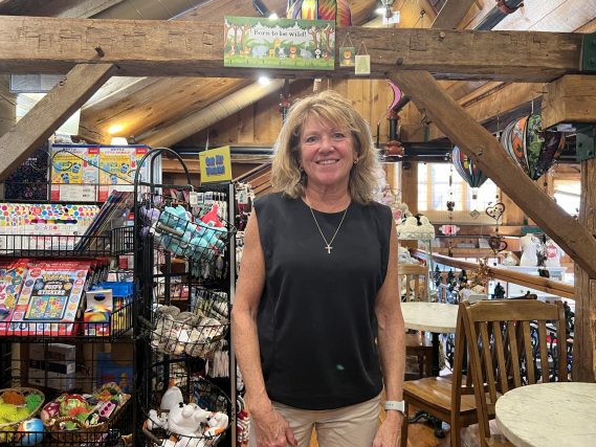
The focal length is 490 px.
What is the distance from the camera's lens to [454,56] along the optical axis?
248 cm

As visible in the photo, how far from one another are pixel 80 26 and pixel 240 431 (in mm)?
2129

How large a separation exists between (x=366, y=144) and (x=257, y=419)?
80 cm

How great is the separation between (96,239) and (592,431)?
6.57 ft

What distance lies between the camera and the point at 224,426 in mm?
2036

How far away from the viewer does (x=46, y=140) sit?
2467 millimetres

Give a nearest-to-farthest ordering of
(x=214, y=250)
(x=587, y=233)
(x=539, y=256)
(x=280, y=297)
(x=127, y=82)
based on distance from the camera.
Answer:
(x=280, y=297), (x=214, y=250), (x=587, y=233), (x=127, y=82), (x=539, y=256)

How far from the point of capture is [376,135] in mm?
7602

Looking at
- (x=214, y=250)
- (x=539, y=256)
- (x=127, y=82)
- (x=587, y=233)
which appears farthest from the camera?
(x=539, y=256)

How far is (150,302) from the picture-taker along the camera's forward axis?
2.19 m

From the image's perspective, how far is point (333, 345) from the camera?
4.12 ft

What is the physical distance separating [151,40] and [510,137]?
2.26 metres

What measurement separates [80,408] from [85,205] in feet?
3.11

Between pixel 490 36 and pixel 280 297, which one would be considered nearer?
pixel 280 297

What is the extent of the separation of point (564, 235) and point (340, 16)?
63.2 inches

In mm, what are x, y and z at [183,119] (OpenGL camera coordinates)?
(-1597, 1451, -6827)

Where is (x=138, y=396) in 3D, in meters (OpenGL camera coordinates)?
(-0.69, -0.75, -2.12)

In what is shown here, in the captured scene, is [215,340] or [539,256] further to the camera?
[539,256]

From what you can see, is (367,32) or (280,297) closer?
(280,297)

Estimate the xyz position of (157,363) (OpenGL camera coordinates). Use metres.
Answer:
(-0.64, -0.64, -2.22)

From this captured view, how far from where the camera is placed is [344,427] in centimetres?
129

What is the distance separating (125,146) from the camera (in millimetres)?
2662

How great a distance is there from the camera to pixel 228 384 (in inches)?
90.0
